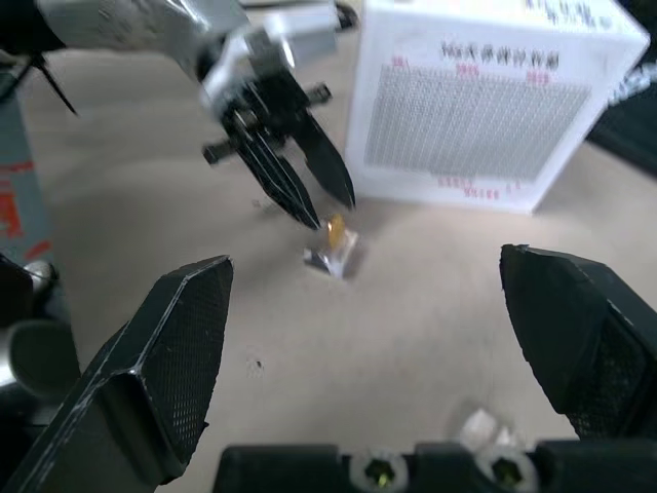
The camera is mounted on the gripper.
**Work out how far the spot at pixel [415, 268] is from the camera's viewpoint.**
Depth: 30.2 centimeters.

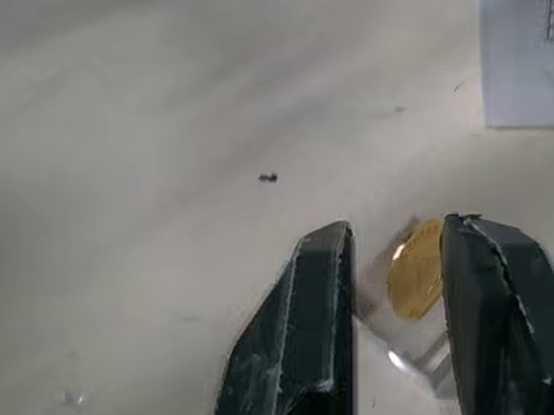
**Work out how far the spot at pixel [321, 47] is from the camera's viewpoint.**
Depth: 20.5 centimeters.

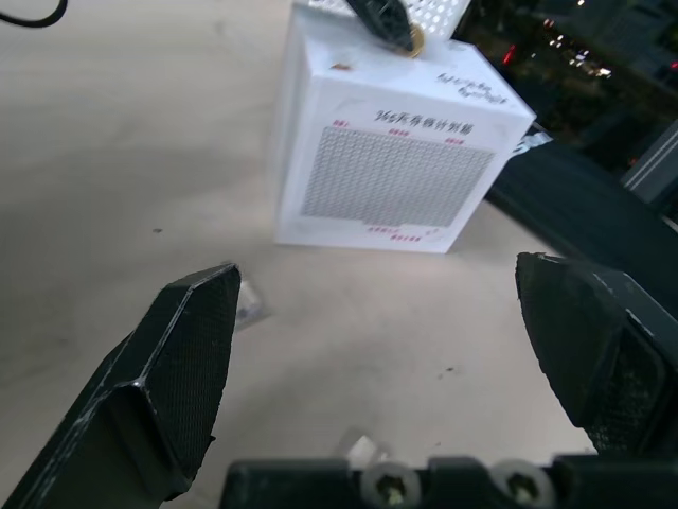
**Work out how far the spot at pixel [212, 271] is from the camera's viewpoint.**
Depth: 9.1 centimeters.

